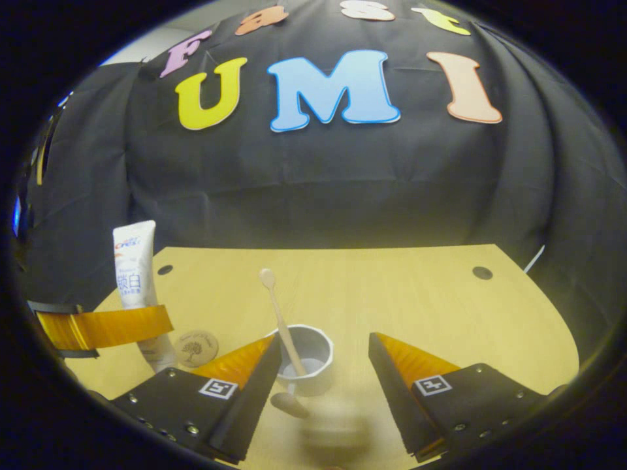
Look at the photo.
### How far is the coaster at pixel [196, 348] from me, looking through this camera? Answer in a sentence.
The z-distance from the camera to the coaster at pixel [196, 348] is 269 millimetres.

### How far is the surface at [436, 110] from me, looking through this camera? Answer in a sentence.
The z-distance from the camera to the surface at [436, 110] is 394 millimetres.

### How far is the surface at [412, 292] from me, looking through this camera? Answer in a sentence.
The z-distance from the camera to the surface at [412, 292] is 363 millimetres.

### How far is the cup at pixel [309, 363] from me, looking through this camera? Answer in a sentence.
The z-distance from the camera to the cup at pixel [309, 363] is 237 millimetres.

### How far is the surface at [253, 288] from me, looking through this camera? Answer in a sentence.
The z-distance from the camera to the surface at [253, 288] is 427 millimetres.

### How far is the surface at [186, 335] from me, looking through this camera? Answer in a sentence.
The z-distance from the camera to the surface at [186, 335] is 295 millimetres.

